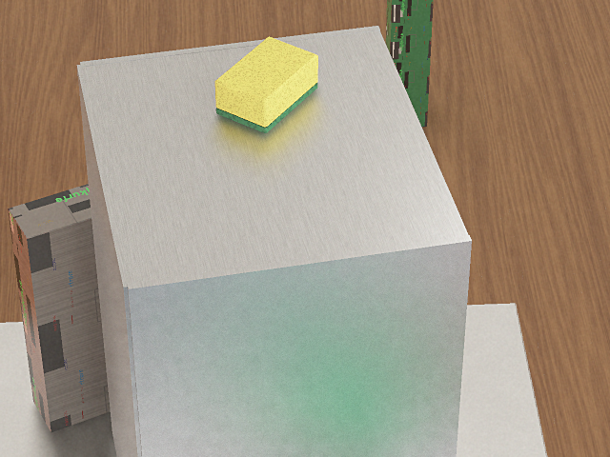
> 30 feet: is the point at (571, 97) farther than that from the camera?
A. Yes B. No
B
> Which is the more faraway one, the point at (523, 360) or the point at (117, 135)?
A. the point at (523, 360) B. the point at (117, 135)
A
> What's the depth to the sponge at pixel (267, 85)?
A. 8.5 feet B. 5.5 feet
B
